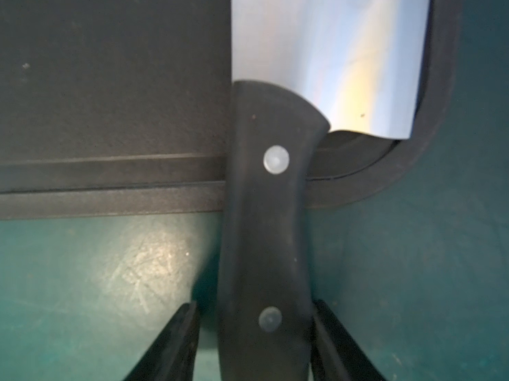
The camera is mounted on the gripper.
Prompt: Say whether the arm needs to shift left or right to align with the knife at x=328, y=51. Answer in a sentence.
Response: Relative to the gripper, the knife at x=328, y=51 is on the right.

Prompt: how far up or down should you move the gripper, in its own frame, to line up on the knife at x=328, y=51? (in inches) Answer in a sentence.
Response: The gripper's vertical error to the knife at x=328, y=51, expressed in its own frame, is 3.6 inches up.

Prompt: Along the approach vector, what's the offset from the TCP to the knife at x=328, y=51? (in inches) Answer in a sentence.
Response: Moving straight along its axis, the tool tip reaches the level of the knife at x=328, y=51 after 0.7 inches.

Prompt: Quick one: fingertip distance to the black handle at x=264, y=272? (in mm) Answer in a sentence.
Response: The black handle at x=264, y=272 lies roughly 35 millimeters from the fingertips.

